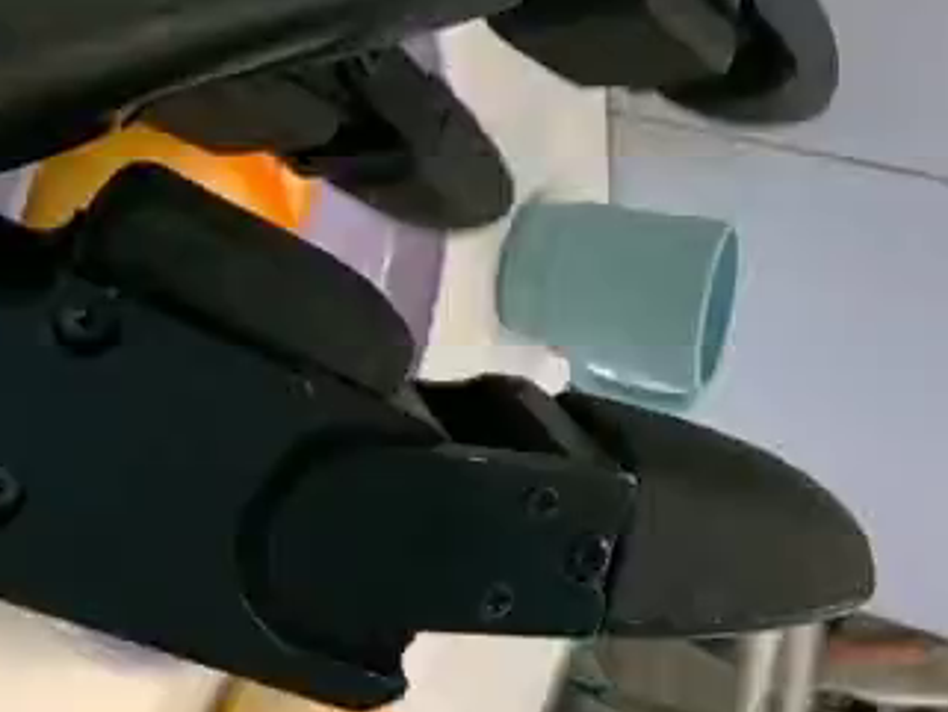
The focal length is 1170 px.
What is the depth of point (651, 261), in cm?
48.2
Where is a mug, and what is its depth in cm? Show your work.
Position in the image: (624, 296)
Endpoints: (497, 288), (732, 320)
Apparent size = √((732 − 497)² + (320 − 288)²) = 237 px
True size ≈ 10.2 cm
Distance from the camera = focal length × true size ÷ apparent size = 1170 × 10.2 ÷ 237 = 50.4 cm
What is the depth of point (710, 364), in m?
0.51
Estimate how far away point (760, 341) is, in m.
0.64
